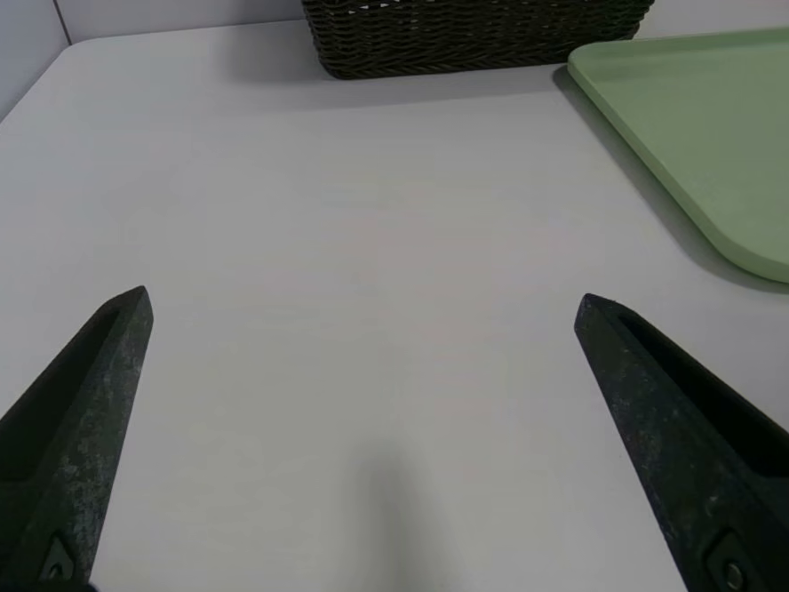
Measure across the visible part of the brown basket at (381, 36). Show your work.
Real size ≈ 22.6 cm
Opposite edges: (314, 39), (618, 39)
Size in pixels = 618 - 314 = 304 px
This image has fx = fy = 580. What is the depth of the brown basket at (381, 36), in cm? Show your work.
Depth = focal length * real size / size in pixels = 580 * 22.6 / 304 = 43.1 cm
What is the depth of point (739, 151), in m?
0.319
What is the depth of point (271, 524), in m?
0.187
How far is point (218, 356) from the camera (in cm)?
24.2
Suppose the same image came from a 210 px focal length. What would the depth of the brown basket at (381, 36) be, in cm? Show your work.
Depth = focal length * real size / size in pixels = 210 * 22.6 / 304 = 15.6 cm
